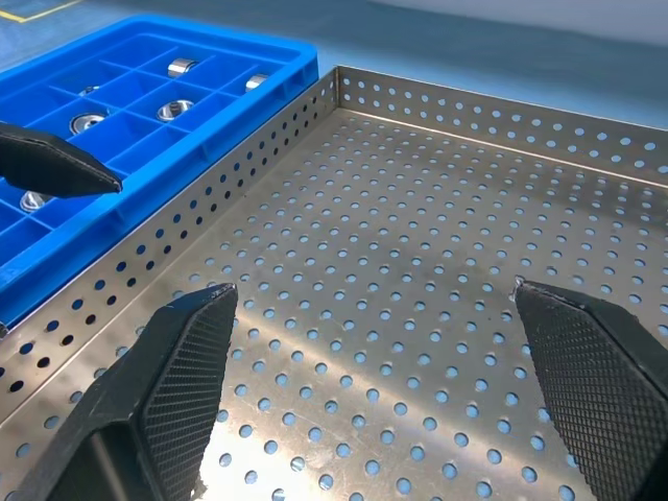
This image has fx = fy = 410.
* **camera range to the point at <385, 204>:** 32.5 centimeters.
* **shallower of the point at <440, 331> and the point at <314, 186>:** The point at <440, 331>.
* **the point at <500, 270> to the point at <385, 204> straight line:** 10.0 centimeters.
